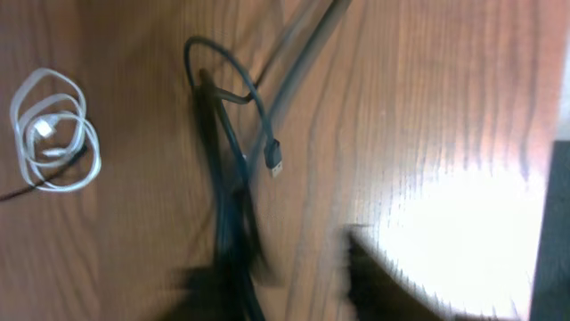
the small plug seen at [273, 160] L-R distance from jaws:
1.0 cm to the left.
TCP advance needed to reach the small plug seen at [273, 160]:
19.0 cm.
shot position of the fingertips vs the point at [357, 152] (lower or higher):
Lower.
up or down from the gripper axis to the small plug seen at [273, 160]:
Down.
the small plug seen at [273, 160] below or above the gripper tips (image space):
Above.
